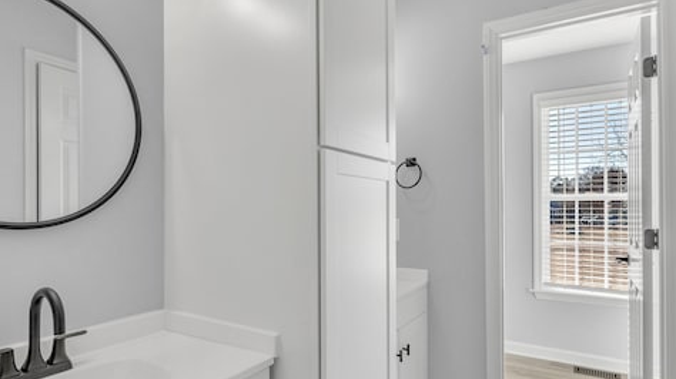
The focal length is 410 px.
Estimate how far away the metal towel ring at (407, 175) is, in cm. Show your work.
Edge pixels: (409, 157), (409, 189)
Real span ≈ 19.1 cm
Span in the image = 189 − 157 = 32 px
Distance from the camera = focal length × real span ÷ span in the image = 410 × 19.1 ÷ 32 = 244.7 cm
